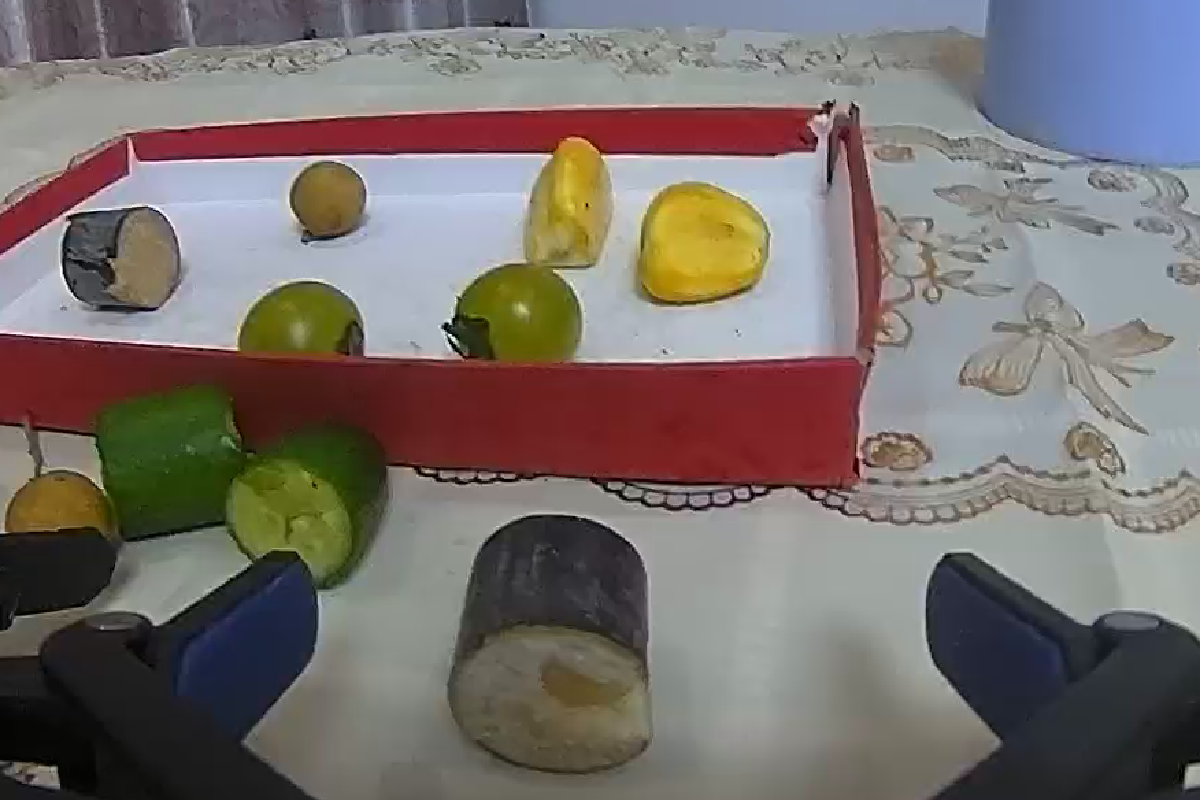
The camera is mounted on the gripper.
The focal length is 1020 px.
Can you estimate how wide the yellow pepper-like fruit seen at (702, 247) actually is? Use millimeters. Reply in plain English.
Somewhere near 40 mm.
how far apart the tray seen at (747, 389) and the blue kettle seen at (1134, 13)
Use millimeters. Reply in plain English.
~318 mm
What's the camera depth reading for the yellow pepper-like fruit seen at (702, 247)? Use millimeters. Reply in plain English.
Around 310 mm.
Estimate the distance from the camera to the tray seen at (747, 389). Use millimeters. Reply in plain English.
220 mm.
